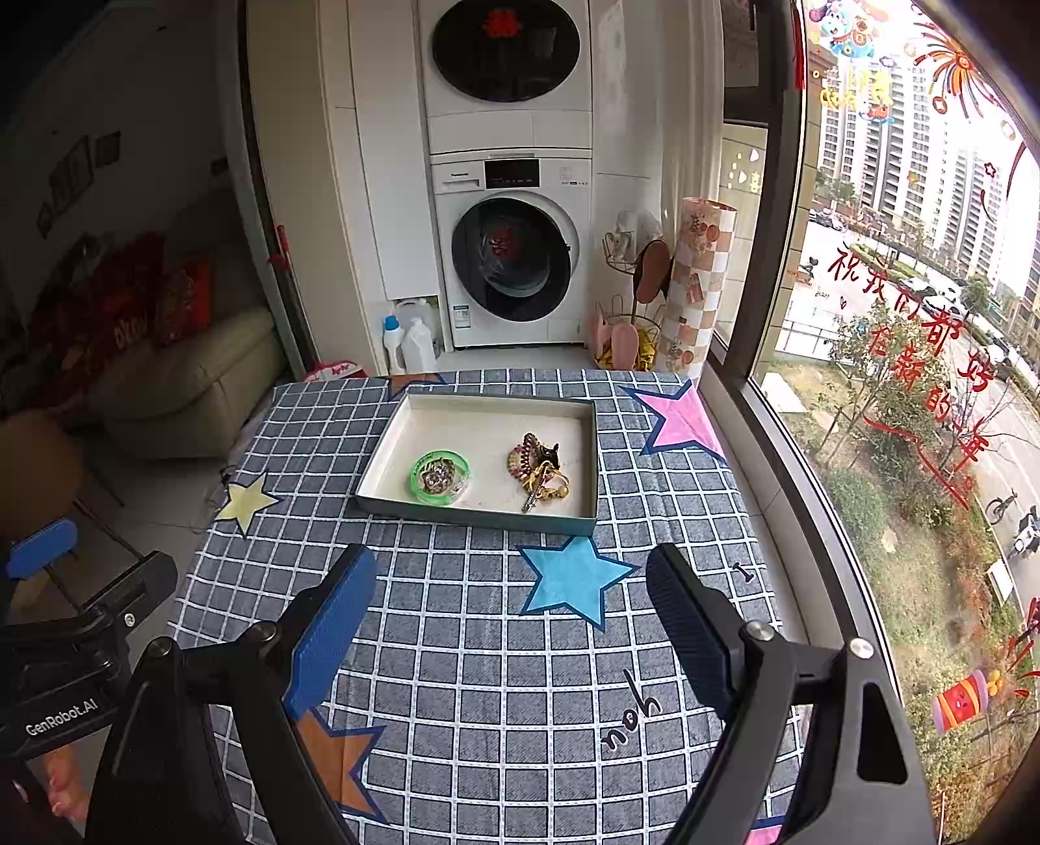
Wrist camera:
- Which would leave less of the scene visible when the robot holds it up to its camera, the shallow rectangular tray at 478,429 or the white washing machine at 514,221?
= the white washing machine
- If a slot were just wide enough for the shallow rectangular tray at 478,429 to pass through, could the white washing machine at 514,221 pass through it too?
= no
